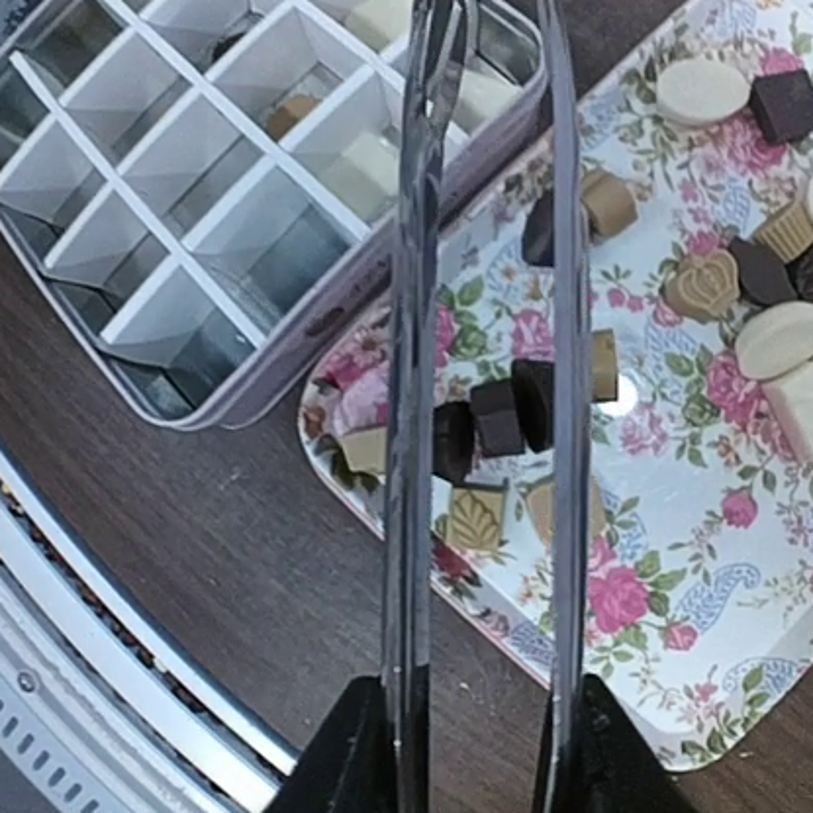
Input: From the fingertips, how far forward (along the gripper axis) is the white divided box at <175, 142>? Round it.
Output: Around 17 cm
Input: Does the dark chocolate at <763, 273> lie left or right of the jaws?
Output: Right
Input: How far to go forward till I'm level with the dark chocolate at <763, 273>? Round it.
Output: Around 16 cm
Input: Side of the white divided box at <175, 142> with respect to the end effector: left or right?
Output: Left
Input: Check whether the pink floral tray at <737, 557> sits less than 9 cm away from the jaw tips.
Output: No
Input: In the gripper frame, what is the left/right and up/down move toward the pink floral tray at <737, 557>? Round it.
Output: 10 cm to the right, 8 cm down
